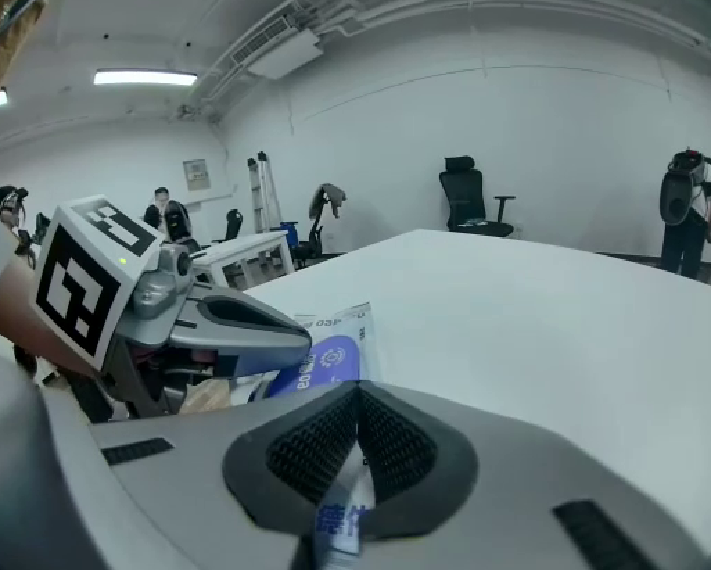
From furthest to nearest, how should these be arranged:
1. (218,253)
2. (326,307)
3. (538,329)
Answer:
(218,253) > (326,307) > (538,329)

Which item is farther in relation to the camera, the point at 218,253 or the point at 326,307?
the point at 218,253

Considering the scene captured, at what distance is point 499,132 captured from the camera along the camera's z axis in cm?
158.6

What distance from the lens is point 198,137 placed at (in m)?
2.671

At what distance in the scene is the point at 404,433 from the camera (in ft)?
0.243

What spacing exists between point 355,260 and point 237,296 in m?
0.340

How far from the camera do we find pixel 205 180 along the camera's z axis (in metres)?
2.976

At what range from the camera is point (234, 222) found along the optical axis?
102.89 inches

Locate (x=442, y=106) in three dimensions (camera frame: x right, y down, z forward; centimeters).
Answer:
(91.7, -188.9, 169.6)

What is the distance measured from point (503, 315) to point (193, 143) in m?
4.506

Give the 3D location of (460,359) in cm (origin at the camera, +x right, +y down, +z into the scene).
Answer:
(9.7, 7.0, 17.7)

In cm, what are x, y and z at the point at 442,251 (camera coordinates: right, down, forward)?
(19.7, -7.4, 44.7)

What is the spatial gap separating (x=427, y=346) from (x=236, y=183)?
432.1 cm

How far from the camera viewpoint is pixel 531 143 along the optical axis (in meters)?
1.484

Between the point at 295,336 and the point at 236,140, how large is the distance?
4300 millimetres

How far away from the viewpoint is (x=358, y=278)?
1.276 ft

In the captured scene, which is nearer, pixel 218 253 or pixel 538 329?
pixel 538 329

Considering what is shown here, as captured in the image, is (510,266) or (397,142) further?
(397,142)

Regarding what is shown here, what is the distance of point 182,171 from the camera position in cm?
261.0

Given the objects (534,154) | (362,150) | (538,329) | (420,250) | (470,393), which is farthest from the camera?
(362,150)

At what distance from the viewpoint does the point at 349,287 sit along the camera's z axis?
1.174ft

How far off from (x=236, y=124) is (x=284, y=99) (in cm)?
117.3

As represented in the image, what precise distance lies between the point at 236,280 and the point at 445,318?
3.494 m
